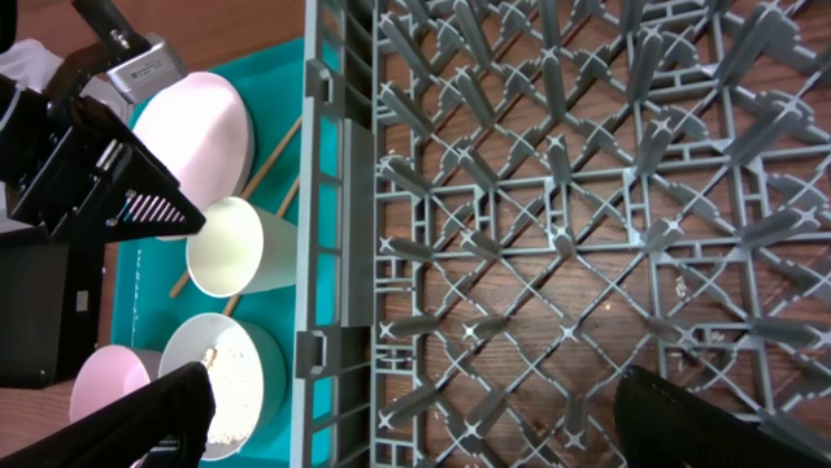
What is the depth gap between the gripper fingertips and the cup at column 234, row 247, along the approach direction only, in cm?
21.9
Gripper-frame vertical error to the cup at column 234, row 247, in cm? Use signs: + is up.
-7.5
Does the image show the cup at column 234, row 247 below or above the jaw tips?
above
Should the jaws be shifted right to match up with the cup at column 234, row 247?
no
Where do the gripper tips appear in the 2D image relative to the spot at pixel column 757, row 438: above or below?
above
